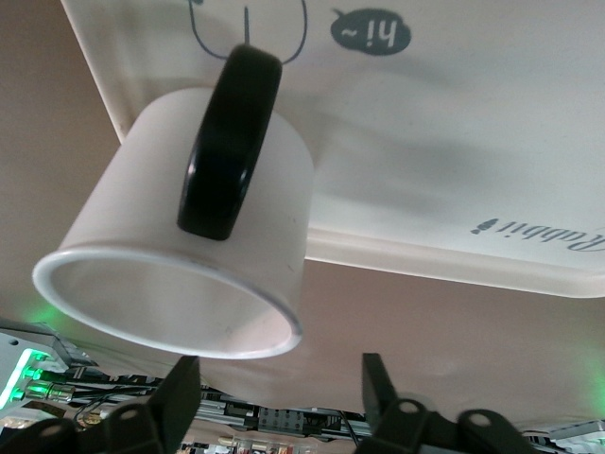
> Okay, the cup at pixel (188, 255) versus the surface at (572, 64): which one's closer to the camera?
the cup at pixel (188, 255)
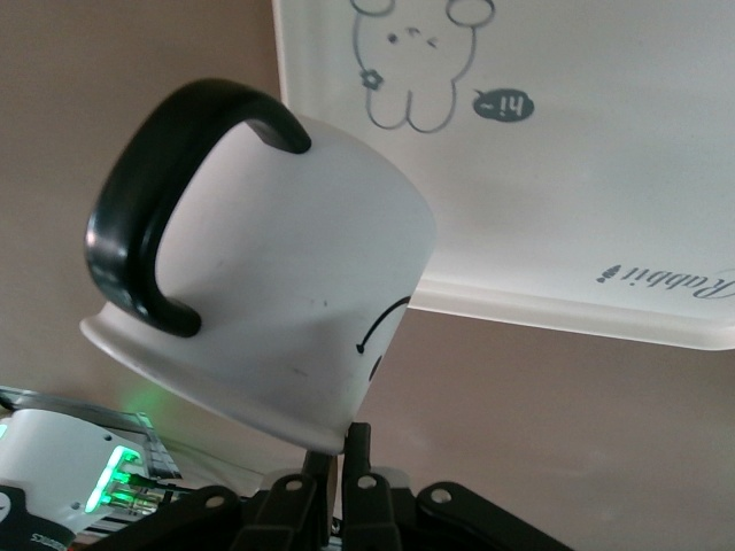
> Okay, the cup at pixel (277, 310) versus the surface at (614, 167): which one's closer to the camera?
the cup at pixel (277, 310)
